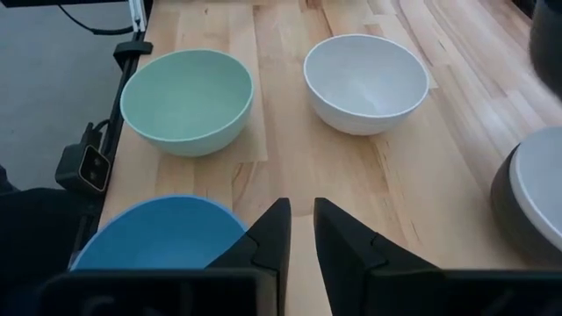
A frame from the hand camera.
Q: how far away is the surface at (405,173) from the camera in this shot
I need it in centimeters.
A: 35.1
Q: From where this photo was taken, how far away is the surface at (420,92) (centimeters)?
A: 33.2
Q: At what distance from the camera does the surface at (231,223) appear (centimeters)?
A: 24.7
